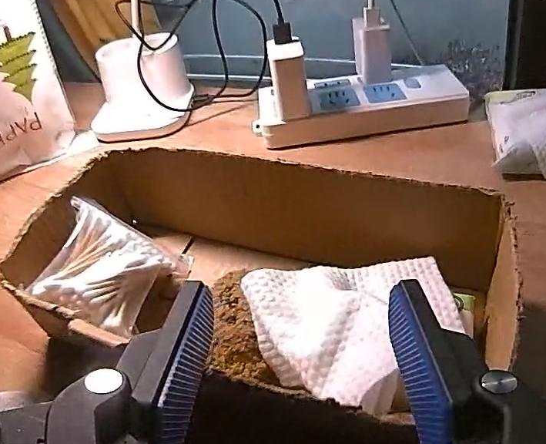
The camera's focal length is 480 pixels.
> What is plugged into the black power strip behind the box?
The power strip is white; it has white adapters plugged in.
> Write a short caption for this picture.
An open cardboard box holding a few household items sits on a table in front of a power strip.
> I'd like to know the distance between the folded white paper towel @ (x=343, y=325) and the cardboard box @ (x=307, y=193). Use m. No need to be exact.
About 0.10 m
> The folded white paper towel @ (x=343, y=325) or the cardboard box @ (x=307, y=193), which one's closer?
The folded white paper towel
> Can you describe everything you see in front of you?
An open cardboard box sits on a wooden surface, holding a clear bag of cotton swabs, a fuzzy brown item and a textured white cloth or paper towel. Behind it are a white power strip with things plugged in, a white device with a round base and some black cable. My two dark gripper fingers are at the bottom of the view, and there are parts of packages or bags at the left and right edges.
